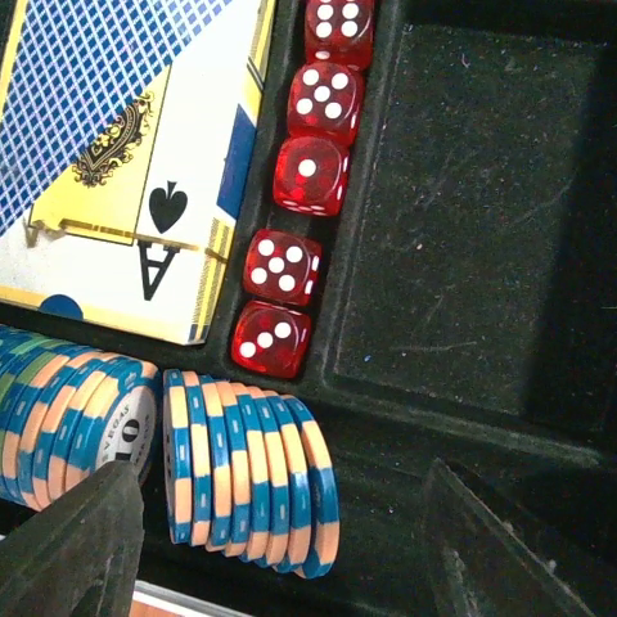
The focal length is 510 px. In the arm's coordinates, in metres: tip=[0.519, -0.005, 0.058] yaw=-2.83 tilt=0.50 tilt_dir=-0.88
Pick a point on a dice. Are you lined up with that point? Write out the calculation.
Dice: at (270, 341)
Going straight down, the gripper lands at: (284, 486)
Offset right in the image ≈ -0.007 m
Offset up in the image ≈ 0.028 m
Image right, in the arm's axes = (cos(yaw), sin(yaw)) = (cos(-2.83), sin(-2.83)) = (-0.952, -0.307)
Image up, in the arm's axes = (-sin(yaw), cos(yaw)) = (0.307, -0.952)
Move = offset right × image right + offset up × image up = -0.007 × (-0.952, -0.307) + 0.028 × (0.307, -0.952) = (0.015, -0.025) m
Target = tip + move = (0.519, -0.005) + (0.015, -0.025) = (0.534, -0.030) m
Distance to move = √(0.015² + (-0.025)²) = 0.029 m
Lined up (within 0.02 m)? 0.029 ≥ 0.02, so no
